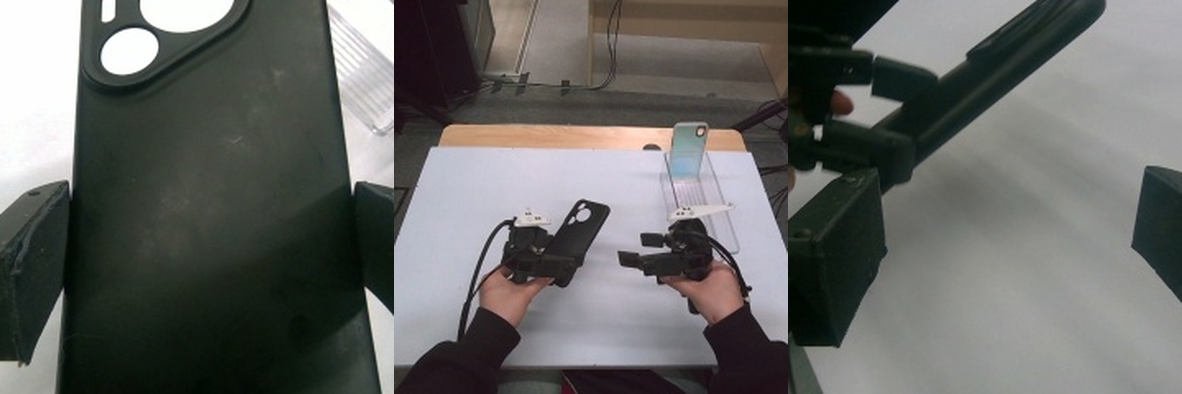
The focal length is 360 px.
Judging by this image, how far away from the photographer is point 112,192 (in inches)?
3.78

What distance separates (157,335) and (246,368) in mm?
23

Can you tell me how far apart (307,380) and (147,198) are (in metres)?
0.058

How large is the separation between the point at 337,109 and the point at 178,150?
4.5 cm

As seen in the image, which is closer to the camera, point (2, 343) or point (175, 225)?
point (2, 343)

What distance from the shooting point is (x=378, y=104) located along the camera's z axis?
0.302 metres

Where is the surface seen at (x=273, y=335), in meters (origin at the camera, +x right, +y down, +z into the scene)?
(0.018, 0.033, 0.087)

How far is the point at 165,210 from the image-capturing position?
94 mm

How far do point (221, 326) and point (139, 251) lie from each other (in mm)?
28

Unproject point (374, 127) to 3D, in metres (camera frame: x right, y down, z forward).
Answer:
(0.137, -0.054, 0.285)

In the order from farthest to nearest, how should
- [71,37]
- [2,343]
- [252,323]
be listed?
[71,37] > [252,323] > [2,343]

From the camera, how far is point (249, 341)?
8.7cm

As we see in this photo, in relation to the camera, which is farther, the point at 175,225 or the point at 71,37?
the point at 71,37

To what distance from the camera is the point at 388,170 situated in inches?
10.60

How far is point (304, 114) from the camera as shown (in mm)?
99

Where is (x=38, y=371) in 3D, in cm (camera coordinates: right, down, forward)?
(-6.4, 7.1, 13.9)

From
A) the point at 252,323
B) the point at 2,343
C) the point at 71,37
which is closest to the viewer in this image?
the point at 2,343

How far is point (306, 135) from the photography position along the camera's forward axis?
0.321ft

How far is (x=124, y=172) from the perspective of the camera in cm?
9.7

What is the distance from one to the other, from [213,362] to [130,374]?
0.80 inches

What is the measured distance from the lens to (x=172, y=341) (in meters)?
0.087

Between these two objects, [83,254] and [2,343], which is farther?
[83,254]

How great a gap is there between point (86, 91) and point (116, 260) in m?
0.051
